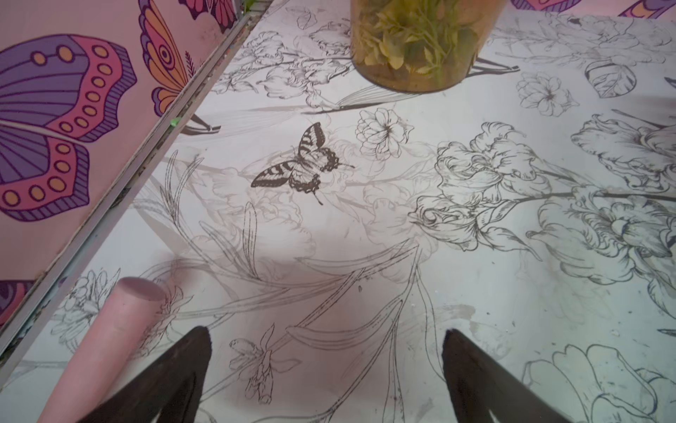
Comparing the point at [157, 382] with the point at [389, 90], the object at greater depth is the point at [389, 90].
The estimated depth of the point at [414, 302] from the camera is 15.9 centimeters.
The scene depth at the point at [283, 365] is 14.6 centimeters.
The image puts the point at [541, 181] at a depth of 19.8 centimeters.
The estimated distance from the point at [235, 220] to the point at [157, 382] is 13.5 centimeters.
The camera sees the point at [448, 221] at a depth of 18.4 centimeters.
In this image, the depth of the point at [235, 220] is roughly 19.4 centimeters.
